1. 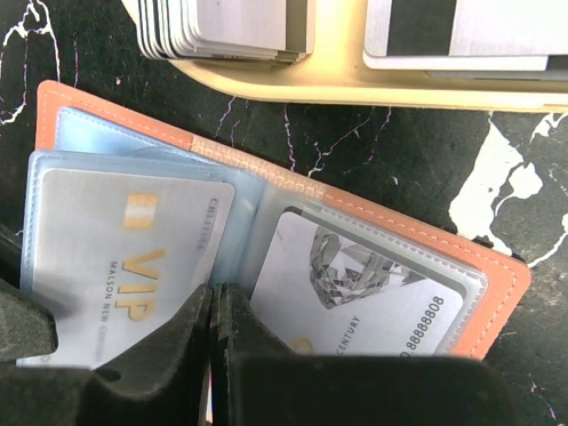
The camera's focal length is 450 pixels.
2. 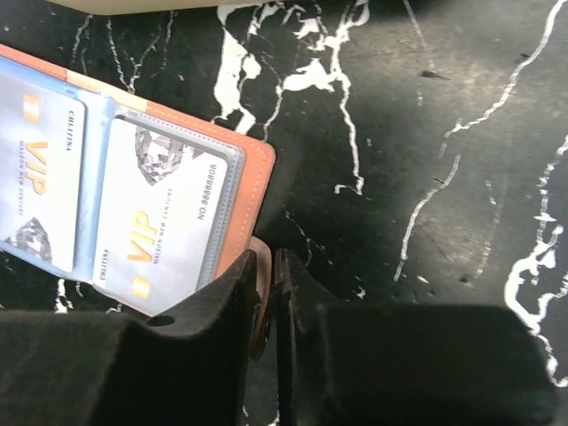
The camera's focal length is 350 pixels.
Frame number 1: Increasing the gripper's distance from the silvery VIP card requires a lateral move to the right.
